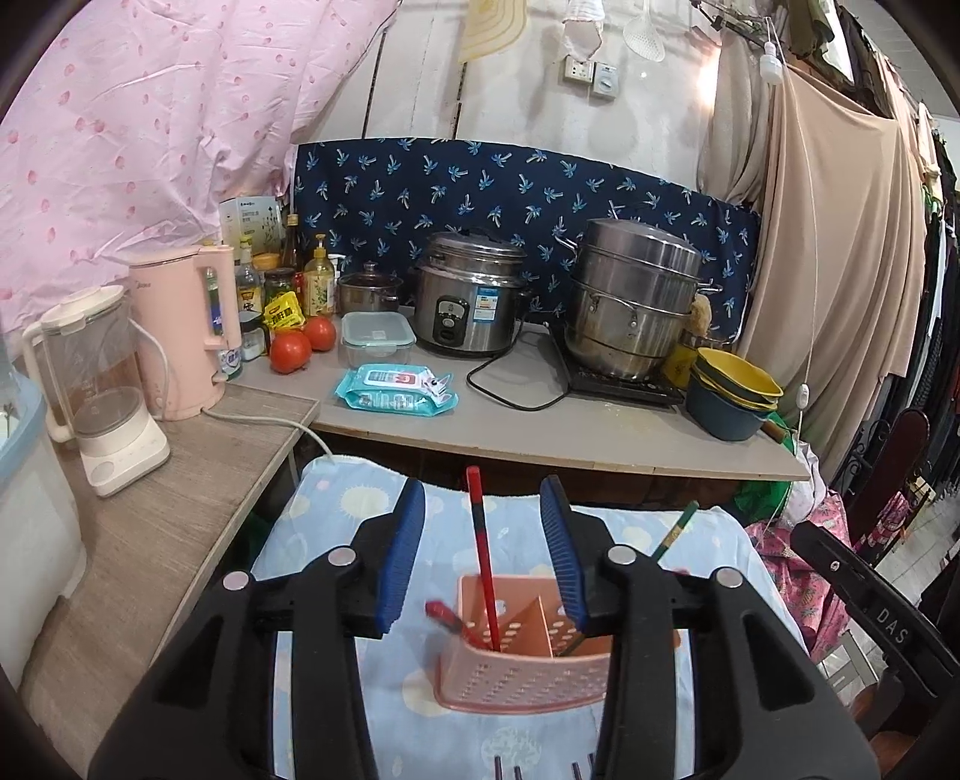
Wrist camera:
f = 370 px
1. If the pink kettle is struck on the side facing toward the wipes pack, which way does it get knocked from the camera's view, right or left?
left
2. Would pulling the pink kettle to the right bring it closer to the centre of the photo?
yes
3. Moving straight from the camera at a steady speed, which of the wipes pack or the pink kettle would be reached later?
the wipes pack
4. Because of the steel steamer pot at x=635, y=306, which side of the frame is the risky lane, left or right?
right
